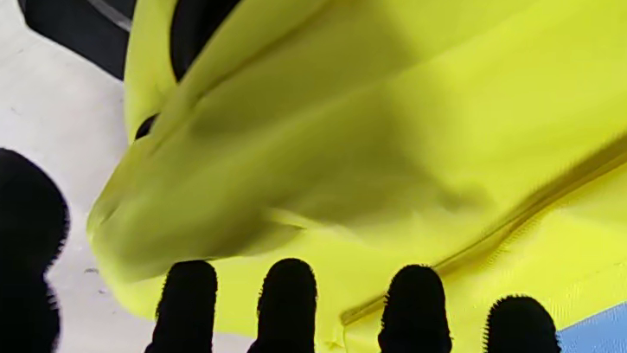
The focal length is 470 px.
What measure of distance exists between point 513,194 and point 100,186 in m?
0.23

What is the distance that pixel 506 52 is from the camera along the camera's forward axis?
164 millimetres

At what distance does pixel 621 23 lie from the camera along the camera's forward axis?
157 millimetres

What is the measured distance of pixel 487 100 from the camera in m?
0.18

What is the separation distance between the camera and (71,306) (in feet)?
1.52

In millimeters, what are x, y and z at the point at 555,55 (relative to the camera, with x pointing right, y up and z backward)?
(82, 41, -168)

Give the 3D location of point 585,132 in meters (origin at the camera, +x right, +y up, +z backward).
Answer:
(0.102, 0.016, -0.186)

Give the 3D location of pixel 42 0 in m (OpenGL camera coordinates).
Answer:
(-0.102, 0.066, -0.173)

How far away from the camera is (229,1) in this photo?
0.15 meters

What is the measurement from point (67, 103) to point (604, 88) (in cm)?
23.8

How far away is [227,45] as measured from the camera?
0.514 ft

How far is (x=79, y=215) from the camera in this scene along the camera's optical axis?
12.64 inches

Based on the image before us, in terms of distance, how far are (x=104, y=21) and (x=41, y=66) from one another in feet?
0.22

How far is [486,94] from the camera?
0.573 ft

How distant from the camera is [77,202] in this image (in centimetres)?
30.7
